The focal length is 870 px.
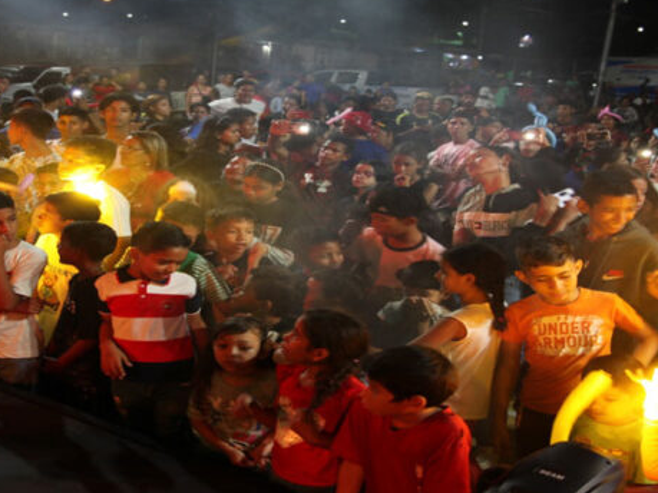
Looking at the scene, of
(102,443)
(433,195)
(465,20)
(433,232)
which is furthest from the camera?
(465,20)

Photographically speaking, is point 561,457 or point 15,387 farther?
point 15,387

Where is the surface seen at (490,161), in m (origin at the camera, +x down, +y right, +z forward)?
(-0.58, 1.09, 6.13)

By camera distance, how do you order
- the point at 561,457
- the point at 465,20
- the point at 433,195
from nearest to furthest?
the point at 561,457, the point at 433,195, the point at 465,20

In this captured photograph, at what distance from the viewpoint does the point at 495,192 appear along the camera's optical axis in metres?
6.15

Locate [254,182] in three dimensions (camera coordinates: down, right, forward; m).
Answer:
(-0.40, -0.47, 5.41)

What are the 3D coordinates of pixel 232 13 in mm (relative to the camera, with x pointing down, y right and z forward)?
(-7780, -3236, 28969)

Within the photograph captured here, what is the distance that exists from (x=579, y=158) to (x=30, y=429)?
6.18m

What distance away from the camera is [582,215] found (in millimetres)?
5772

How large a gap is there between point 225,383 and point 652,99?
25045mm

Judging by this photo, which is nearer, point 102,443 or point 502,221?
point 102,443

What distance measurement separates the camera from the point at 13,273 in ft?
13.5

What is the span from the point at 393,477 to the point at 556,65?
37.7 m

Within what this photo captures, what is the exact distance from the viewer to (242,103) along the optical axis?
1061 centimetres

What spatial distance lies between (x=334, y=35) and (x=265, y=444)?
2747 centimetres

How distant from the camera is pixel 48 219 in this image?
15.1 ft

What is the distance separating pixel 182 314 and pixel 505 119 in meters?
14.5

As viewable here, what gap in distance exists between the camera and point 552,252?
379cm

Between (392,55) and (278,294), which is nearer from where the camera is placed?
(278,294)

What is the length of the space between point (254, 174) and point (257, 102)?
5.95 m

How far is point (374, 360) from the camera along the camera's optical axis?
10.1ft

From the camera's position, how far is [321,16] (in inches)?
1206

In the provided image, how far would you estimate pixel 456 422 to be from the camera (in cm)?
311
